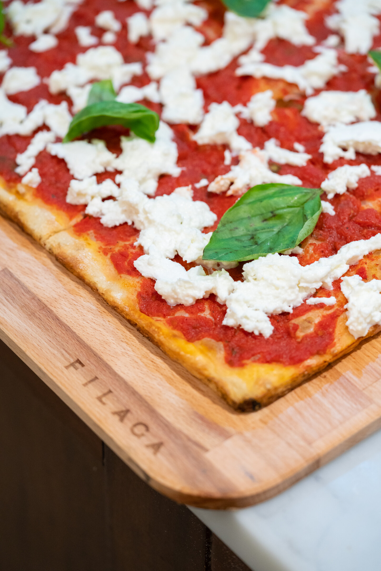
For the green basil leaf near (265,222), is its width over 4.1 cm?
no
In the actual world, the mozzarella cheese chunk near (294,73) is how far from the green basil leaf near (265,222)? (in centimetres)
Just about 12.0 cm.
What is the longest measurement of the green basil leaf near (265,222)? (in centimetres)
It measures roughly 5.6 cm.
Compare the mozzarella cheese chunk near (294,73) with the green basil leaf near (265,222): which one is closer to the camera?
The closer one is the green basil leaf.
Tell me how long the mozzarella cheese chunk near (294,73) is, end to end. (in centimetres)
around 5.7 cm
